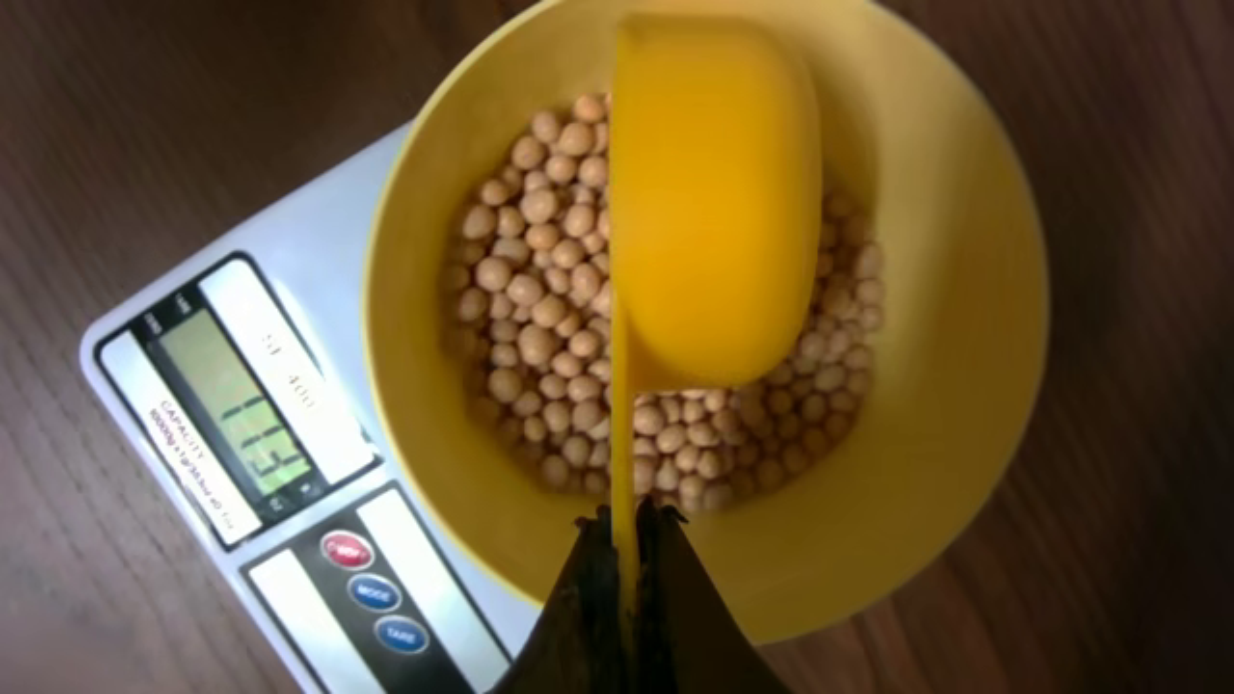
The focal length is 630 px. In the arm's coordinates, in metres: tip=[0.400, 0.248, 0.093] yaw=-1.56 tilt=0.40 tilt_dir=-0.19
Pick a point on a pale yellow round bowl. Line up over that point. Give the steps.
Pale yellow round bowl: at (806, 552)
Spot straight below the gripper: (595, 491)
Offset right in the picture ≈ 0.044 m
Offset up in the picture ≈ -0.009 m
Picture right, in the arm's axes = (cos(yaw), sin(yaw)) = (cos(-1.56), sin(-1.56)) = (0.011, -1.000)
Picture up, in the arm's axes = (-sin(yaw), cos(yaw)) = (1.000, 0.011)
Move = offset right · picture right + offset up · picture up = 0.044 · (0.011, -1.000) + (-0.009) · (1.000, 0.011) = (-0.009, -0.044) m
New position = tip + move = (0.400, 0.248) + (-0.009, -0.044) = (0.391, 0.204) m
Length of the move = √((-0.009)² + (-0.044)²) = 0.045 m
Lined up before the move (within 0.02 m)? 0.045 ≥ 0.02, so no
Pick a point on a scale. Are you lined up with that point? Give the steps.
Scale: at (224, 357)
Spot straight below the gripper: (595, 491)
Offset right in the picture ≈ -0.099 m
Offset up in the picture ≈ 0.028 m
Picture right, in the arm's axes = (cos(yaw), sin(yaw)) = (cos(-1.56), sin(-1.56)) = (0.011, -1.000)
Picture up, in the arm's axes = (-sin(yaw), cos(yaw)) = (1.000, 0.011)
Move = offset right · picture right + offset up · picture up = -0.099 · (0.011, -1.000) + 0.028 · (1.000, 0.011) = (0.027, 0.099) m
New position = tip + move = (0.400, 0.248) + (0.027, 0.099) = (0.427, 0.347) m
Length of the move = √(0.027² + 0.099²) = 0.103 m
Lined up (within 0.02 m)? 0.103 ≥ 0.02, so no
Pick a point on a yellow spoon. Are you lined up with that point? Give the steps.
Yellow spoon: at (714, 151)
Spot straight below the gripper: (595, 491)
Offset right in the picture ≈ 0.017 m
Offset up in the picture ≈ 0.065 m
Picture right, in the arm's axes = (cos(yaw), sin(yaw)) = (cos(-1.56), sin(-1.56)) = (0.011, -1.000)
Picture up, in the arm's axes = (-sin(yaw), cos(yaw)) = (1.000, 0.011)
Move = offset right · picture right + offset up · picture up = 0.017 · (0.011, -1.000) + 0.065 · (1.000, 0.011) = (0.065, -0.016) m
New position = tip + move = (0.400, 0.248) + (0.065, -0.016) = (0.465, 0.232) m
Length of the move = √(0.065² + (-0.016)²) = 0.067 m
Lined up (within 0.02 m)? 0.067 ≥ 0.02, so no
